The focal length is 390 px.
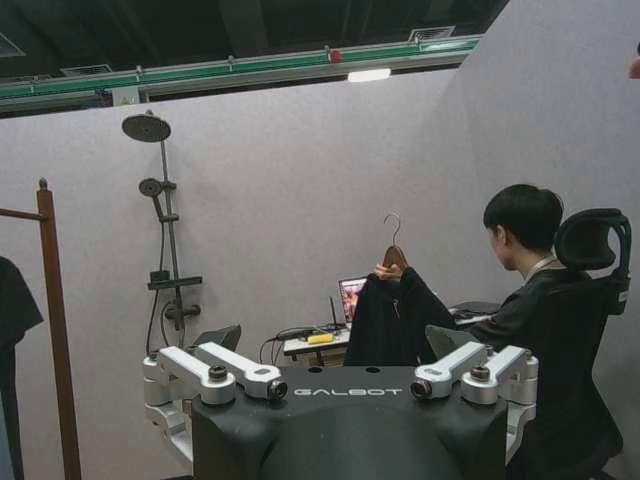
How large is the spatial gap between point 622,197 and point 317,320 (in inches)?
58.85

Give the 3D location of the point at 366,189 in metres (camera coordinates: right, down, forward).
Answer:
(0.295, -0.310, 2.301)

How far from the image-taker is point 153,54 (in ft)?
14.984

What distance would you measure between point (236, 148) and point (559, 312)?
1.835m

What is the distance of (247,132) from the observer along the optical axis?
229.5 centimetres

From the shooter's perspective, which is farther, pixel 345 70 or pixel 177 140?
pixel 345 70

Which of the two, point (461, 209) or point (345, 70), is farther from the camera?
point (345, 70)

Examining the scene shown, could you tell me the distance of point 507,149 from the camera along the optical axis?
1.994m

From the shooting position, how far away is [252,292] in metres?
2.217

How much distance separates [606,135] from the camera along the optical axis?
138.9 cm

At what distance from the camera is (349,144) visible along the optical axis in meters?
2.320

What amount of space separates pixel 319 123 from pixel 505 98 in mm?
1000

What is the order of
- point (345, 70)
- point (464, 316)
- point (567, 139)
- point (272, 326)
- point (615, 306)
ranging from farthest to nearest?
point (345, 70), point (272, 326), point (464, 316), point (567, 139), point (615, 306)

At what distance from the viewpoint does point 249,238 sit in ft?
7.359

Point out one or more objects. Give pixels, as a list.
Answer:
- silver metal hook [395,234]

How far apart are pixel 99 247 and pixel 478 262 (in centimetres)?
217.8

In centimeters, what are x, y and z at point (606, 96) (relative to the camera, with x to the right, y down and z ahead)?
(102.0, -51.4, 136.7)

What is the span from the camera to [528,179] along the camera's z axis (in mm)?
1839
